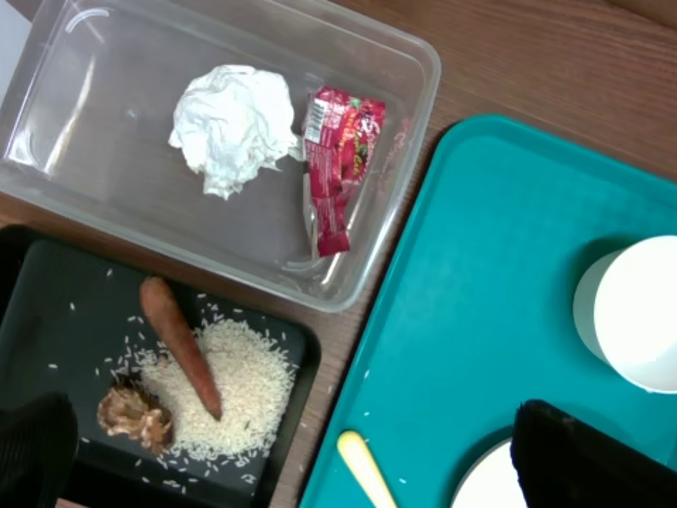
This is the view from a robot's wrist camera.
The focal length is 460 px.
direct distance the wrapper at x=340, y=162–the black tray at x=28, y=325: 29.4 cm.
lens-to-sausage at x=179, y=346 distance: 35.3 cm.
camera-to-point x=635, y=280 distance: 40.9 cm.
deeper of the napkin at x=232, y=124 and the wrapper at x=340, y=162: The wrapper.
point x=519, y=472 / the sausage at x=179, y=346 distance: 30.5 cm.
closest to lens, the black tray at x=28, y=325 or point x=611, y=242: The black tray at x=28, y=325.
